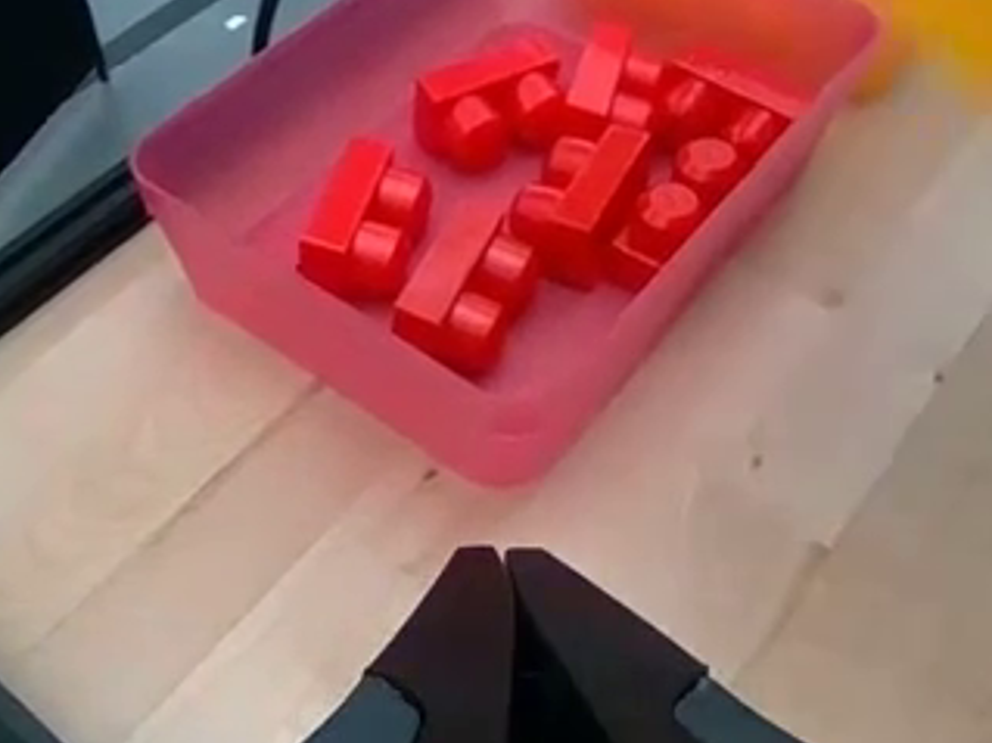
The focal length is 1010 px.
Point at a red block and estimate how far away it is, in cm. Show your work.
Location: (371, 212)
Edges: (318, 199), (414, 242)
Size in the image = √((414 - 318)² + (242 - 199)²) = 105 px
Real size ≈ 4.3 cm
Distance = focal length × real size / size in the image = 1010 × 4.3 / 105 = 41.4 cm
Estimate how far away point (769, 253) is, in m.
0.427
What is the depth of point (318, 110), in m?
0.448
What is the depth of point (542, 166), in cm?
45.0
